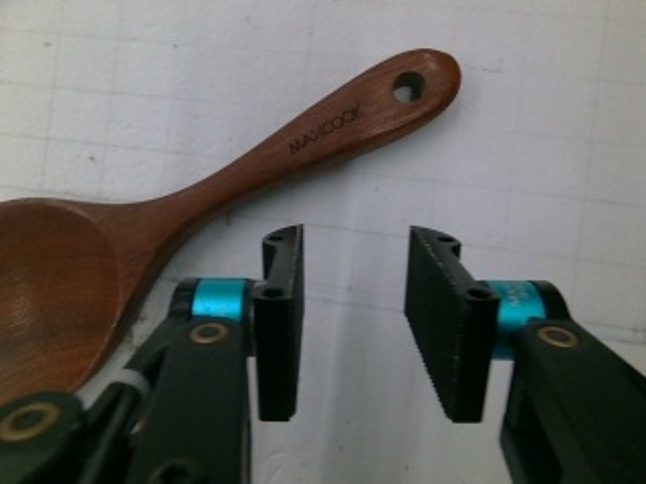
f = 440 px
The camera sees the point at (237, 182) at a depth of 139 millimetres.
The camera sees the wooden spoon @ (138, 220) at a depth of 142 millimetres.
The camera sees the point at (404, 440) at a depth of 146 millimetres.
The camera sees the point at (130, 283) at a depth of 142 millimetres.
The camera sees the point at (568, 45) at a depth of 143 millimetres.
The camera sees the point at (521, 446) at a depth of 70 millimetres.
